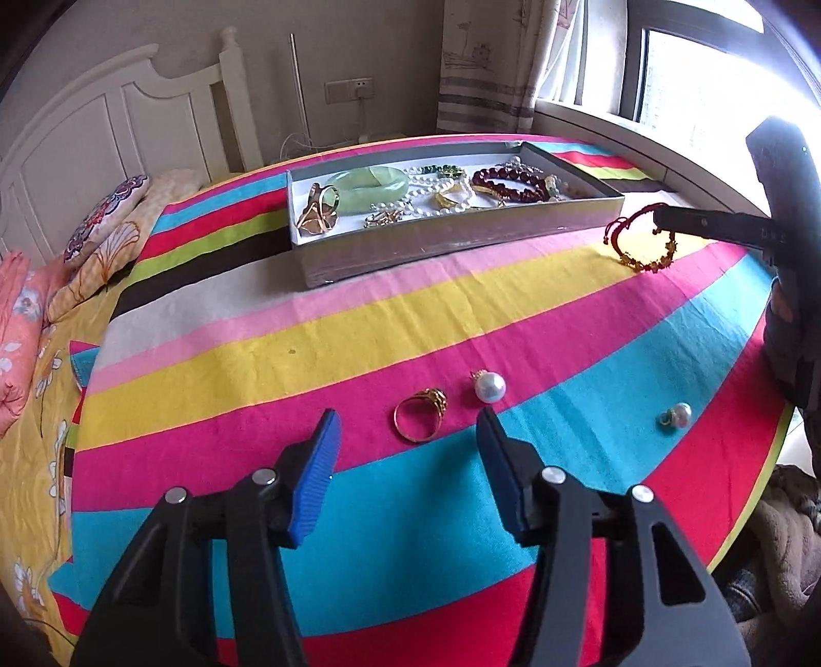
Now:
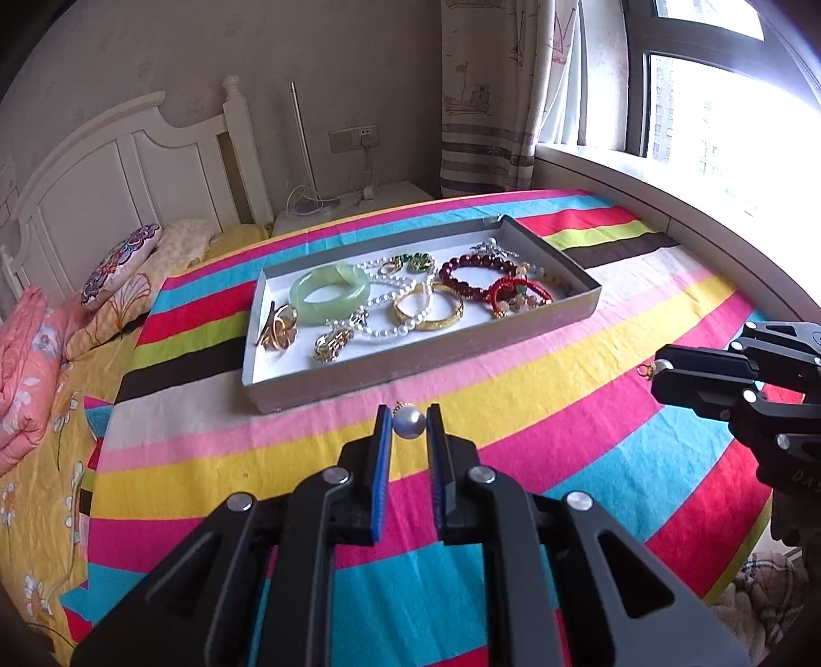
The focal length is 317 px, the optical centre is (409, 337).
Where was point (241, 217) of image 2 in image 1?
[231, 166]
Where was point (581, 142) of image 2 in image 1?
[578, 103]
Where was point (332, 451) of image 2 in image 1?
[400, 315]
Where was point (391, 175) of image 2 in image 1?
[384, 127]
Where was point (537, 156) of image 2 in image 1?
[537, 109]
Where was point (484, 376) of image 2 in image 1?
[539, 253]
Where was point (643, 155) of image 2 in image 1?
[636, 120]
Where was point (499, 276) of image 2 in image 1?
[527, 187]
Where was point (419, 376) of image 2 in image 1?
[477, 251]
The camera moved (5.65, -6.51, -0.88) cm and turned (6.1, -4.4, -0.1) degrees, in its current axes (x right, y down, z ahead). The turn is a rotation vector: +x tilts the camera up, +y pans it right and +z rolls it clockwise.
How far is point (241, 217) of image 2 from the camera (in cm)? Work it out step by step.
In image 1: (231, 166)
Lens distortion: too large to triangulate
Depth by eye ~ 97.3 cm
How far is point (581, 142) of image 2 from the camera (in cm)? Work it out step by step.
In image 1: (578, 103)
Lens distortion: too large to triangulate
Depth by eye ~ 67.8 cm
